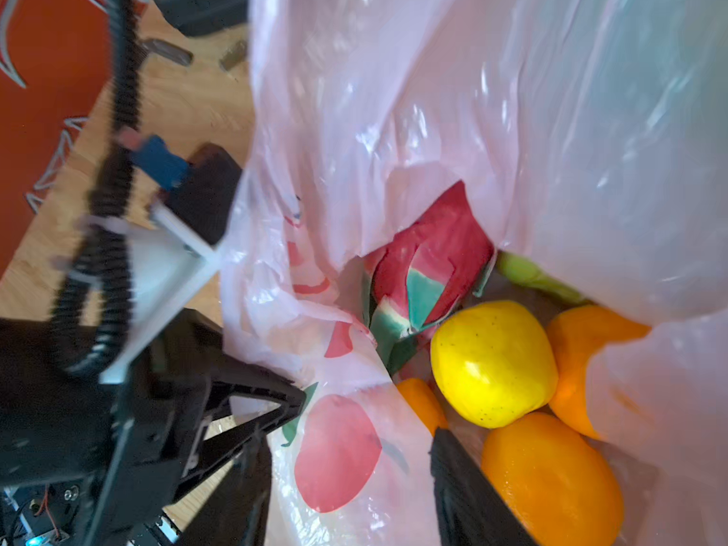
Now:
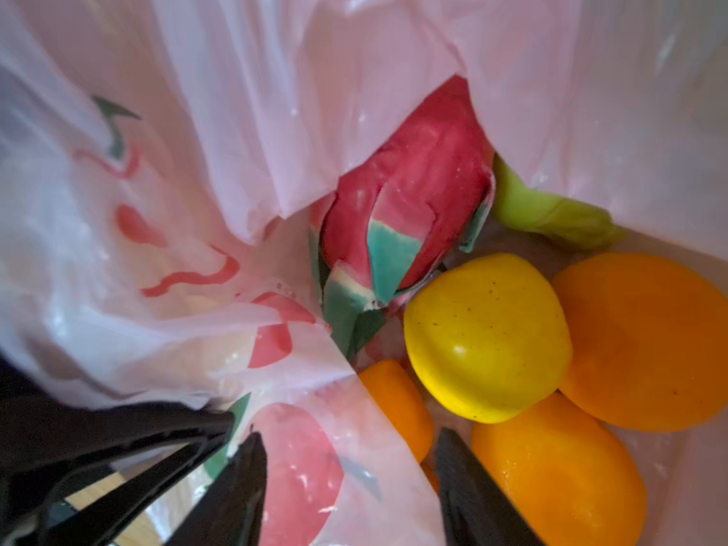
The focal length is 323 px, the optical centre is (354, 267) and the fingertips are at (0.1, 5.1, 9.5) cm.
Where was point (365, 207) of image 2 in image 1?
[406, 259]
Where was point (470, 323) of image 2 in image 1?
[477, 344]
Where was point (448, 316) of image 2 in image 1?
[461, 339]
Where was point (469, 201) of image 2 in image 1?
[479, 261]
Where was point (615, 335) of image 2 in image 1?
[587, 364]
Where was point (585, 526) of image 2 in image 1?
[569, 518]
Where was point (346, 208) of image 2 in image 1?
[392, 259]
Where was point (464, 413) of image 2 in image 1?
[473, 416]
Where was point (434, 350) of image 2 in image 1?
[450, 364]
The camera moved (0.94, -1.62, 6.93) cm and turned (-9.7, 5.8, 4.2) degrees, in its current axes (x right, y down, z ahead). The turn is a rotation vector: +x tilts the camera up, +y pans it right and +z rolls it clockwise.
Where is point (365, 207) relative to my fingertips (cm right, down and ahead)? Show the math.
Match in image 1: (406, 259)
Lens distortion: small
Without the rotation = (406, 259) rotated by (9.7, -5.8, -4.2) degrees = (371, 201)
Disparity in x = 371 - 365 = 6 px, too small to triangulate
Estimated depth ~ 14.3 cm
Right of the camera ~ 0.5 cm
Down from the camera ~ -2.5 cm
Offset = (right, down, depth) - fingertips = (0.5, -2.5, 14.3) - (0.1, 5.1, 9.5) = (0.4, -7.6, 4.8) cm
Would closing now pinch that exact spot? no
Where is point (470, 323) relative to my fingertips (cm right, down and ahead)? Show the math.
Match in image 1: (477, 344)
Lens distortion: small, but non-square pixels can throw off triangulation
Estimated depth ~ 13.6 cm
Right of the camera ~ 4.9 cm
Down from the camera ~ 2.2 cm
Offset = (right, down, depth) - fingertips = (4.9, 2.2, 13.6) - (0.1, 5.1, 9.5) = (4.8, -2.9, 4.1) cm
Would closing now pinch that exact spot? no
